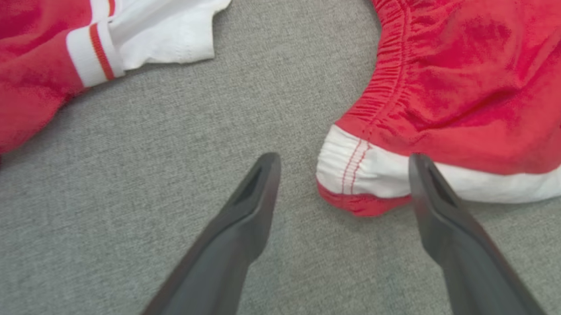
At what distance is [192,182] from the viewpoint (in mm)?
142

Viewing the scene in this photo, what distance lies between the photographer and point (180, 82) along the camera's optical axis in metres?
0.159

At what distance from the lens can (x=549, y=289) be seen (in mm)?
122

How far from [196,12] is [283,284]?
0.432ft

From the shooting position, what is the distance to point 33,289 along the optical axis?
0.429ft

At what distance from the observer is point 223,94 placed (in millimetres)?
156

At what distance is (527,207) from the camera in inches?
5.23

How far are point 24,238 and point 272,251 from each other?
0.095 meters

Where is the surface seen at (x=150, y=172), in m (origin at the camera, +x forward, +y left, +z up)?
(0.144, 0.053, -0.006)

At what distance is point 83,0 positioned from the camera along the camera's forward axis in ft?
0.533

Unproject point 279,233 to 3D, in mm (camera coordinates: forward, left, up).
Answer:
(134, 0, -31)

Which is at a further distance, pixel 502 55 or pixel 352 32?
pixel 352 32

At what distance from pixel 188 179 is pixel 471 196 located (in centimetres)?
11.5

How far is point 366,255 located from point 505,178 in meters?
0.063

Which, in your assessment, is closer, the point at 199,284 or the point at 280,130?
the point at 199,284

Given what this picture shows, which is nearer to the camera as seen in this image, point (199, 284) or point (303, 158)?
point (199, 284)

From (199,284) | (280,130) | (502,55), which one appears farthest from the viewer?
(280,130)

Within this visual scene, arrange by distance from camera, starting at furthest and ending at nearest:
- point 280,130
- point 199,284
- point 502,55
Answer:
point 280,130, point 502,55, point 199,284

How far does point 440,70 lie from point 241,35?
10.2 centimetres

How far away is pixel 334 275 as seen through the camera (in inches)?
5.07

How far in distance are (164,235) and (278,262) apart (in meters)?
0.046

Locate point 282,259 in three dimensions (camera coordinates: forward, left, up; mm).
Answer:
(131, -1, -41)

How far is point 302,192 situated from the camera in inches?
5.47
